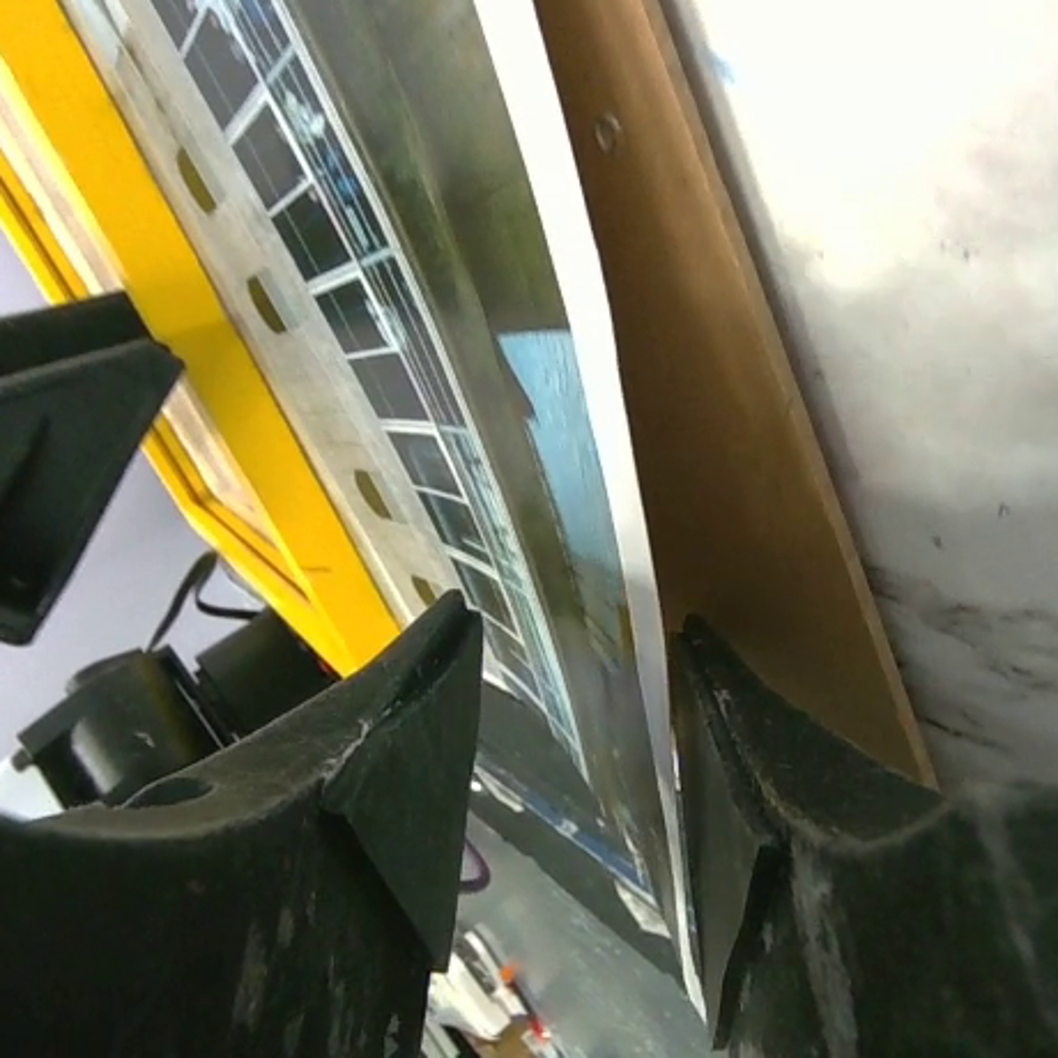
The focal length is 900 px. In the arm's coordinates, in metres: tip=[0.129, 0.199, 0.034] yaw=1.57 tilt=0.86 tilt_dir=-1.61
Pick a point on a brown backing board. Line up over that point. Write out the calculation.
Brown backing board: at (748, 530)
Spot straight below the gripper: (623, 595)
Error right in the picture ≈ 0.019 m
Error up in the picture ≈ 0.028 m
Picture right, in the arm's axes = (cos(yaw), sin(yaw)) = (cos(1.57), sin(1.57)) = (0.001, 1.000)
Picture up, in the arm's axes = (-sin(yaw), cos(yaw)) = (-1.000, 0.001)
Move = error right · picture right + error up · picture up = 0.019 · (0.001, 1.000) + 0.028 · (-1.000, 0.001) = (-0.028, 0.019) m
Goal = tip + move = (0.129, 0.199) + (-0.028, 0.019) = (0.101, 0.218) m
Distance to move = √((-0.028)² + 0.019²) = 0.034 m
Lined up before moving (within 0.02 m)? 0.034 ≥ 0.02, so no
